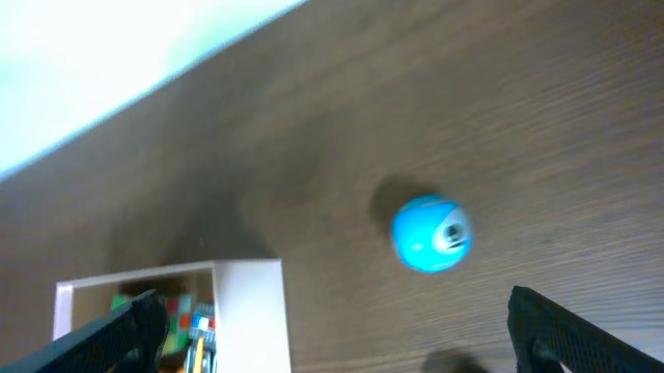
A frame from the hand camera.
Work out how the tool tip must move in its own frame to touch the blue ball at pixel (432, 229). right by 2.9 inches; down by 2.3 inches; forward by 5.4 inches
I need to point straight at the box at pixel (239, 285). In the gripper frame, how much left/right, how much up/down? left by 2.9 inches; down by 4.6 inches
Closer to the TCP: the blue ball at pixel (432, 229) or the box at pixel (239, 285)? the blue ball
